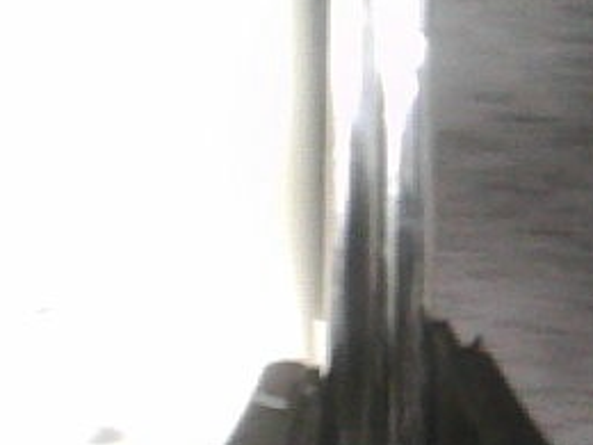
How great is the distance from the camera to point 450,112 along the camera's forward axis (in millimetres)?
204

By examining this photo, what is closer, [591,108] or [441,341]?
[441,341]

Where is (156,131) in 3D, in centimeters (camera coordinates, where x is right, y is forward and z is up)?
(-2.6, 21.0, 1.7)

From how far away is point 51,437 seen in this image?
0.723 ft

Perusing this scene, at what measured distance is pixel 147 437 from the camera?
0.218 meters

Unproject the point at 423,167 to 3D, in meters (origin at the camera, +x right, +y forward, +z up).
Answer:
(0.023, 0.205, 0.010)

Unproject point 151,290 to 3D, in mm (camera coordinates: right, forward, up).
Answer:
(-27, 214, -13)

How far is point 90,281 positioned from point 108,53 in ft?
0.141

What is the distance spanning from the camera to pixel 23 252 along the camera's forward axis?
216mm

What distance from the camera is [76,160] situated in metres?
0.212

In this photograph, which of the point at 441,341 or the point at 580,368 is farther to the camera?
the point at 580,368

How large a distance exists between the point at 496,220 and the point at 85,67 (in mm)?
81

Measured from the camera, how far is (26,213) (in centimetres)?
21.5

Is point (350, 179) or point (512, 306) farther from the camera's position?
point (512, 306)

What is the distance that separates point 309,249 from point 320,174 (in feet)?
0.046

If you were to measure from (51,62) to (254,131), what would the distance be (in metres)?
0.040

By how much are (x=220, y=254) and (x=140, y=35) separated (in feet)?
0.142

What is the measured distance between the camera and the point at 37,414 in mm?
220

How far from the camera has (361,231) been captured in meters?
0.108

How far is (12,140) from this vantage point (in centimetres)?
21.3

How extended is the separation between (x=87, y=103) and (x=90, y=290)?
0.035m
